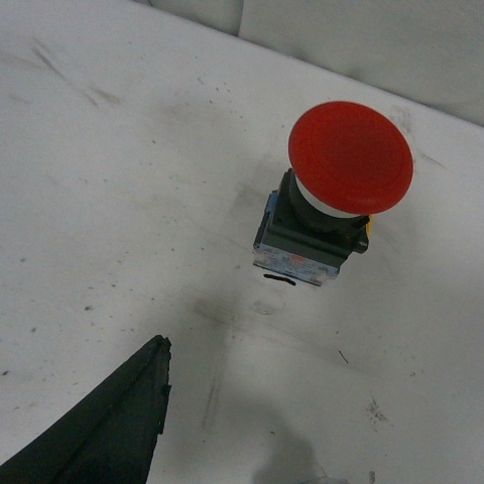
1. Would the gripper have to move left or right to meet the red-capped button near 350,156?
Right.
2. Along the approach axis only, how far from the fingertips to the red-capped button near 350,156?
Approx. 36 millimetres.
